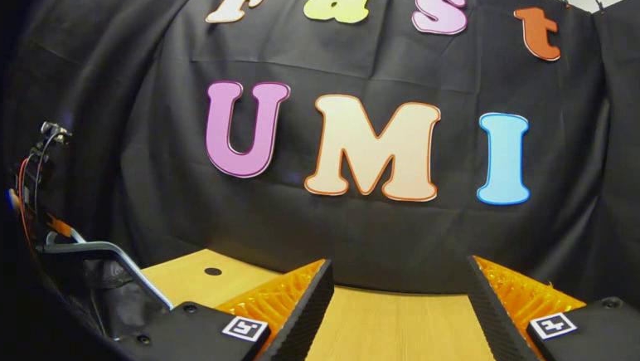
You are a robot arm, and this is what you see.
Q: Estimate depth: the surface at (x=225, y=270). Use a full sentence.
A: The camera sees the surface at (x=225, y=270) at a depth of 73.7 cm.
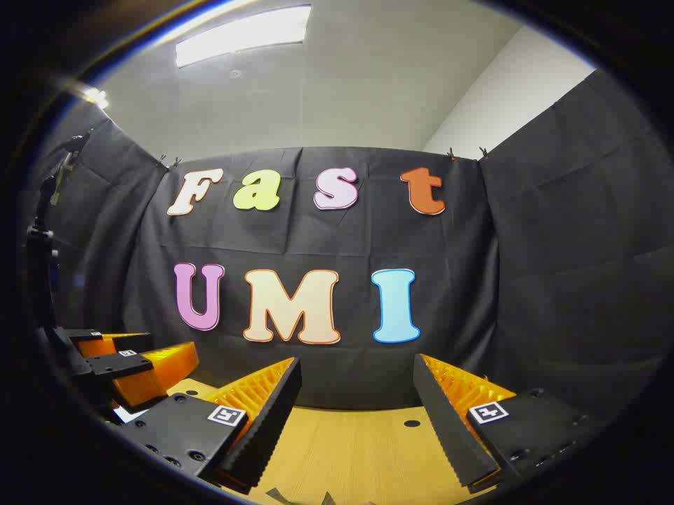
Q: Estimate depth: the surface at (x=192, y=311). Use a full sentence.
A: The camera sees the surface at (x=192, y=311) at a depth of 76.4 cm.
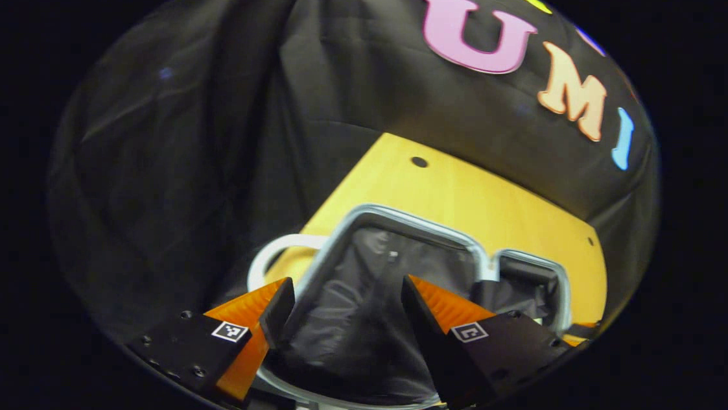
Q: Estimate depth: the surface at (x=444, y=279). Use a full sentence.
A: The camera sees the surface at (x=444, y=279) at a depth of 26.4 cm.
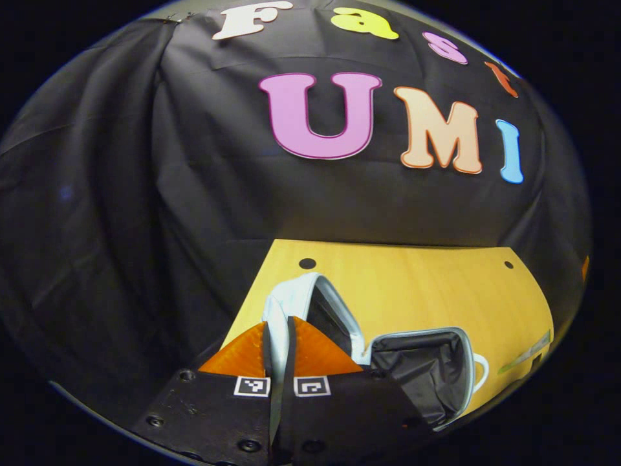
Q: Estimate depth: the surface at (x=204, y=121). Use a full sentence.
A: The camera sees the surface at (x=204, y=121) at a depth of 49.6 cm.
